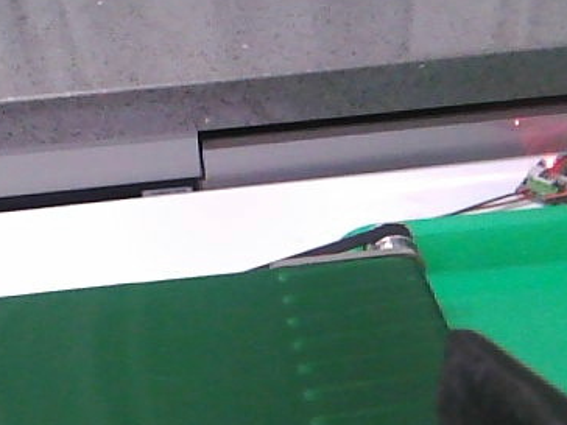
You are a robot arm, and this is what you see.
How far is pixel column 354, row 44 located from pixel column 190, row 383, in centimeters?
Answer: about 30.1 cm
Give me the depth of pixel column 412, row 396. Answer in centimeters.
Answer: about 34.0 cm
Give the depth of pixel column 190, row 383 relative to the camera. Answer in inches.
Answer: about 13.6 in
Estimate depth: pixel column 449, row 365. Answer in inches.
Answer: about 4.4 in
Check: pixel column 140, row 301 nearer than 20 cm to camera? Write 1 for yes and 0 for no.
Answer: 0
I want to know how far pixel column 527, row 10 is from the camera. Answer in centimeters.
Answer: about 58.6 cm
